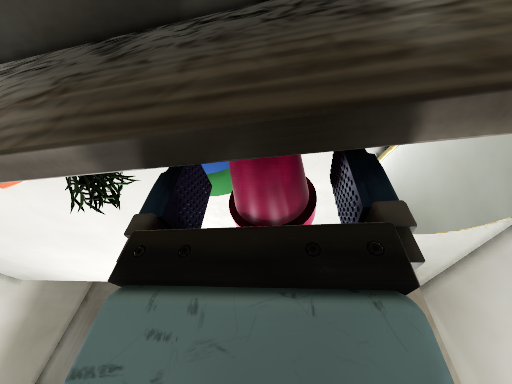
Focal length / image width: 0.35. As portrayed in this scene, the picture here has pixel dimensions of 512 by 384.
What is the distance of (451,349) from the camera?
2.812 feet

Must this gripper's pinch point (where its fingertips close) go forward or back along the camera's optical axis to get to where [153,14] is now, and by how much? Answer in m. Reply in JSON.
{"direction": "forward", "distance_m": 0.147}

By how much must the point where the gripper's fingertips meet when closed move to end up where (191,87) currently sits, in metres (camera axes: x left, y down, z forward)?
(0.035, -0.028, -0.040)

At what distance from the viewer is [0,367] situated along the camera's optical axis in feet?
4.61

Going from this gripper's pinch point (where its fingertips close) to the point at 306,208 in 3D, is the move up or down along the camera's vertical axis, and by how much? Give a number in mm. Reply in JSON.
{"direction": "down", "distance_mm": 30}

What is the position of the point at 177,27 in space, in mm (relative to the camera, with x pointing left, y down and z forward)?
(96, -201, 241)

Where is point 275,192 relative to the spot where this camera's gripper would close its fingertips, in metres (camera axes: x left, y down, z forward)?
(-0.005, 0.020, -0.026)

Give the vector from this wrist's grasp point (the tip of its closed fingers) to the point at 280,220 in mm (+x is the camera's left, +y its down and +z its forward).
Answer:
(-9, 37, -12)

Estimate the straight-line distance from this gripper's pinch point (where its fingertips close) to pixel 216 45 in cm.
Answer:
9.0

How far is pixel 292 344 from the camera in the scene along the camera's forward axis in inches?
1.84

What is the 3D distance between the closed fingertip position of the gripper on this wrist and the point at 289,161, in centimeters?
3.5

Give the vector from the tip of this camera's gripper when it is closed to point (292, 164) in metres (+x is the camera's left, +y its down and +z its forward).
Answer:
(-0.013, 0.006, -0.030)

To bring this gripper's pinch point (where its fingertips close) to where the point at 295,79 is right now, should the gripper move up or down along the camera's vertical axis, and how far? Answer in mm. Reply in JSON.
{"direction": "up", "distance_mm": 24}

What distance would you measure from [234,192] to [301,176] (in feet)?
0.14

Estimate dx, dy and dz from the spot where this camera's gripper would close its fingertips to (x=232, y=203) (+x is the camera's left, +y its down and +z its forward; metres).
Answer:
(0.022, 0.028, 0.011)

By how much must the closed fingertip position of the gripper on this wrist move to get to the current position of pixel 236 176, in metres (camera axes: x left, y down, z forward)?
(0.016, 0.011, -0.024)

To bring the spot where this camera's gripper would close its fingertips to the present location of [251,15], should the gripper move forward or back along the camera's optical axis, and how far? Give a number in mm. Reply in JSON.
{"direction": "forward", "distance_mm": 70}

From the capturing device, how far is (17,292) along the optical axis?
4.975 feet

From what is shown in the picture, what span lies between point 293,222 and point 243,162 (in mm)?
51

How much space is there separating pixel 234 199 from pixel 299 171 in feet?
0.16
